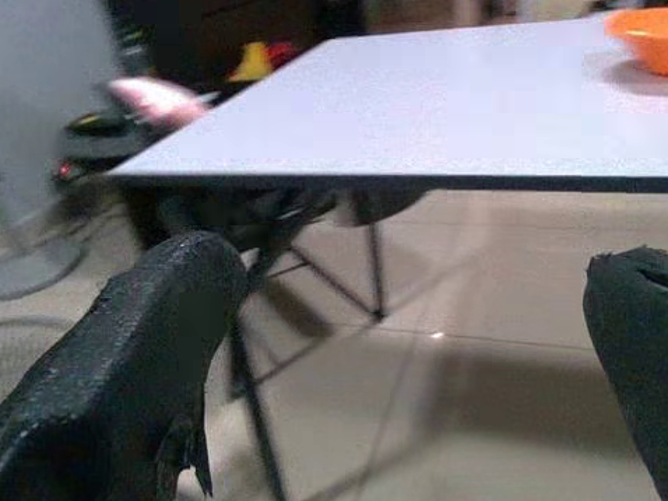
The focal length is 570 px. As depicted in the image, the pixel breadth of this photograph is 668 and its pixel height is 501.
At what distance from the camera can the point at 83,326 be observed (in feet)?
0.233

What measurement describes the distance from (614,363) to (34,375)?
8.2 cm

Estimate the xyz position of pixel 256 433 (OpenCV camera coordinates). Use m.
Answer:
(-0.115, 0.273, 0.874)

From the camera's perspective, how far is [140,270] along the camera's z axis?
0.268 ft

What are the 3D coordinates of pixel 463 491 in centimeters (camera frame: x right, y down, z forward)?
(21.1, 39.3, 93.8)

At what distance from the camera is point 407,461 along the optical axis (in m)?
1.012

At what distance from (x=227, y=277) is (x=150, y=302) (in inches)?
0.97

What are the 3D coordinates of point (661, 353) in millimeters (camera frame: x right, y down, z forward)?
(45, 14, 77)

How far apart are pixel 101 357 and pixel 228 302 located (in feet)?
0.110

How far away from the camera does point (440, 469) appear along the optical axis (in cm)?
98.3

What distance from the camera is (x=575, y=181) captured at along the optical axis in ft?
1.470

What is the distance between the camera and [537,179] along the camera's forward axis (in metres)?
0.456

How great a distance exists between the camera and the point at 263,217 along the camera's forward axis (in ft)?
2.881

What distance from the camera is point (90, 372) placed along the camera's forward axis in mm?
64

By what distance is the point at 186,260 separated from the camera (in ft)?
0.277

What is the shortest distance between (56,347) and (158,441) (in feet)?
0.056

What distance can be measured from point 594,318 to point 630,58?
70.3cm

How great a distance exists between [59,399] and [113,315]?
13mm
